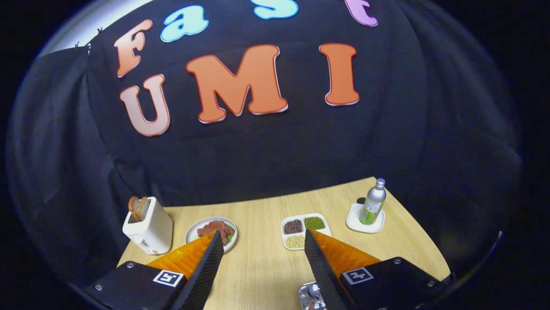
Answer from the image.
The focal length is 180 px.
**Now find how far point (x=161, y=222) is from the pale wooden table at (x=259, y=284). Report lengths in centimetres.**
42.3 centimetres.

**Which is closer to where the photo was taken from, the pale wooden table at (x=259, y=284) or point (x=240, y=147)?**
The pale wooden table at (x=259, y=284).

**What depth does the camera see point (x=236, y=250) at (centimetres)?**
47.8 centimetres.

